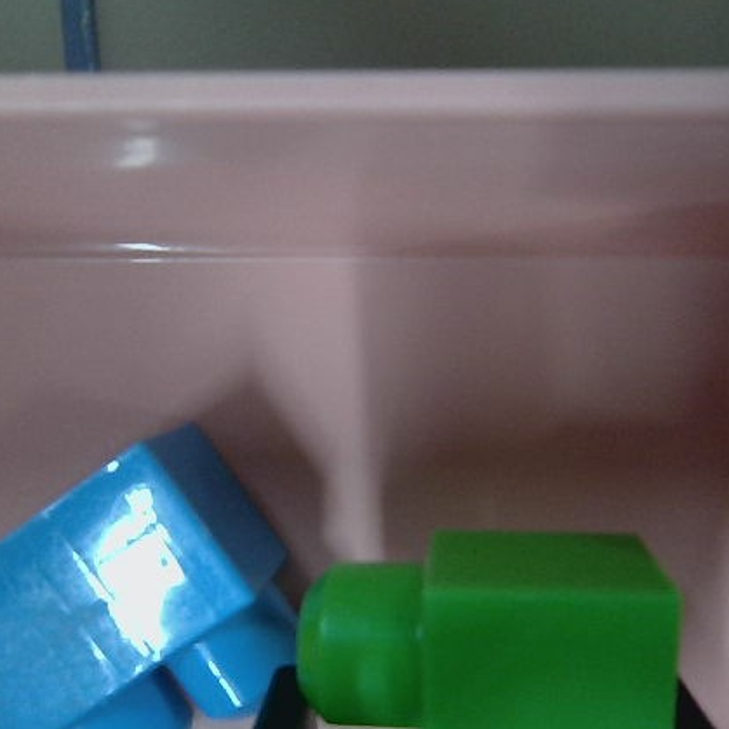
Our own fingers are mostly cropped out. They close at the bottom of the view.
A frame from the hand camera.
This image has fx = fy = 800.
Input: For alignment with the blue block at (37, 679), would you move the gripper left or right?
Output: Left
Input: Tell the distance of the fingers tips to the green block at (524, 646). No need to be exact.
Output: 2 in
